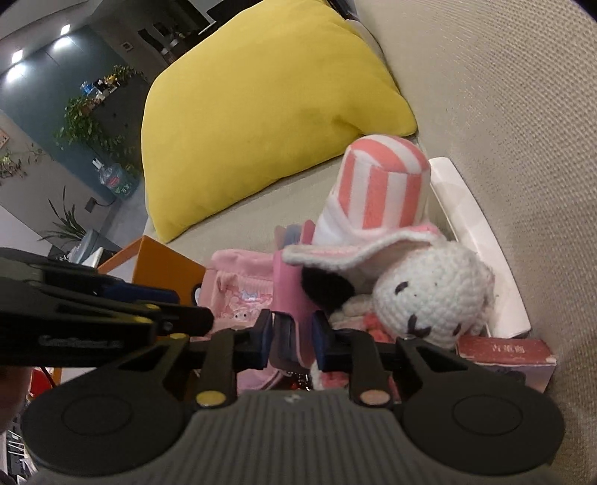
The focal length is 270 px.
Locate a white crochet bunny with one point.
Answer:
(429,295)

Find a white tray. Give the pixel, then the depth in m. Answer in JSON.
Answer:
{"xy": [481, 239], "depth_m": 0.166}

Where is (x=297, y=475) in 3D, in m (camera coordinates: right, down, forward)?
(0.000, 0.037, 0.034)

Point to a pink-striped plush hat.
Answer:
[377, 187]

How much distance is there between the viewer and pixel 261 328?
10.6 centimetres

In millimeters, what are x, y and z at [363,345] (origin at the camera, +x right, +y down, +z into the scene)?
(22, 31, 83)

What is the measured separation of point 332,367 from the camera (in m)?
0.09

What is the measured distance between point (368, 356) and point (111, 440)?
0.07m

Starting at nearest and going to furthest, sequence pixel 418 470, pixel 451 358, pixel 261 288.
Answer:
pixel 418 470 < pixel 451 358 < pixel 261 288

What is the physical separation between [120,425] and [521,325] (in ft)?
0.64

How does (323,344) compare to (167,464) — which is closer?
(167,464)

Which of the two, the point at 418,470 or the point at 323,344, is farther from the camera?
the point at 323,344

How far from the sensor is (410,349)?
7.8 centimetres

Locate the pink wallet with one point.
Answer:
[289,295]

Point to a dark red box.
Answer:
[511, 354]

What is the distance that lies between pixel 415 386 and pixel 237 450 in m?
0.05

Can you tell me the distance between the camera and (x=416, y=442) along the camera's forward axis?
3.9cm

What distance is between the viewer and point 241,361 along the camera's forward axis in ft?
0.29

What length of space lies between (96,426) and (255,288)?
0.21 m

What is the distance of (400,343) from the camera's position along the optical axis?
83mm

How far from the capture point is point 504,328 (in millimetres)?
130

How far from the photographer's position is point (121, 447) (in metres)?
0.03
